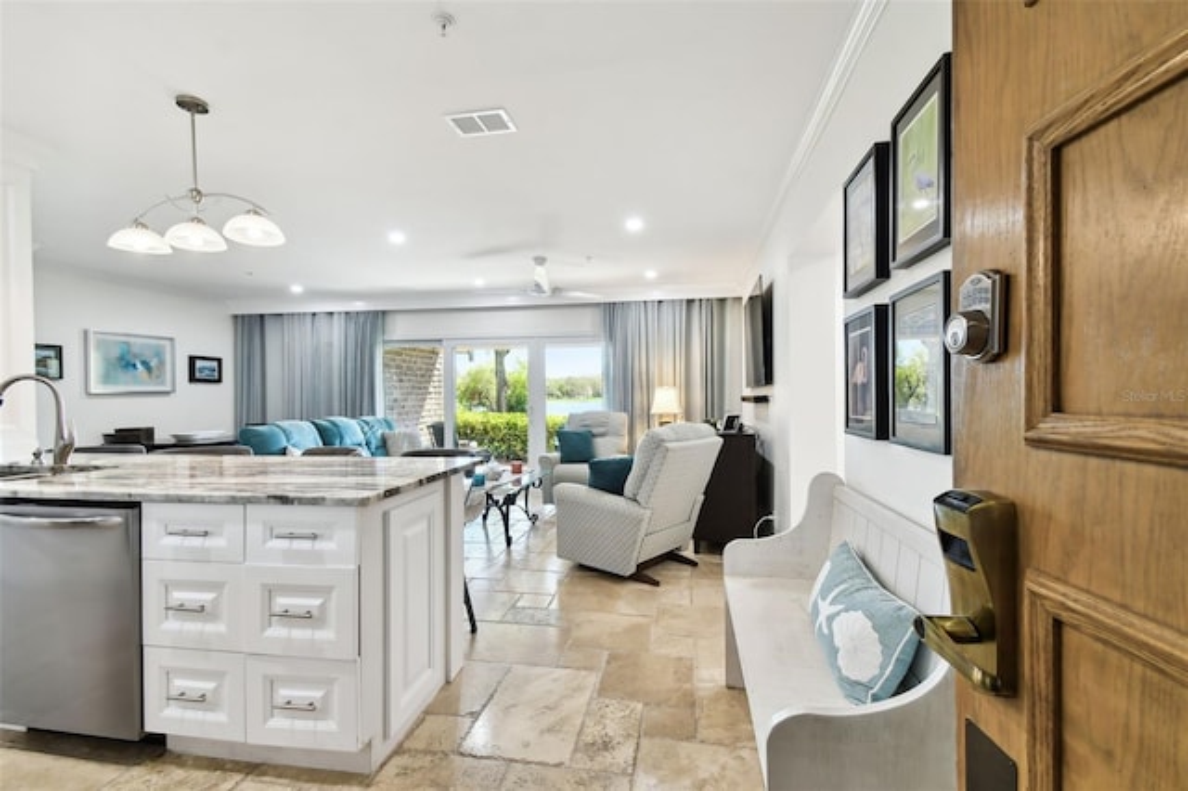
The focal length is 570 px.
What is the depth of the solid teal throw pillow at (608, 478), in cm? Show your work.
Edges: (588, 467), (632, 467)
Actual span ~ 29.1 cm
Span in pixels = 632 - 588 = 44 px
Depth = focal length * actual span / span in pixels = 570 * 29.1 / 44 = 377.0 cm
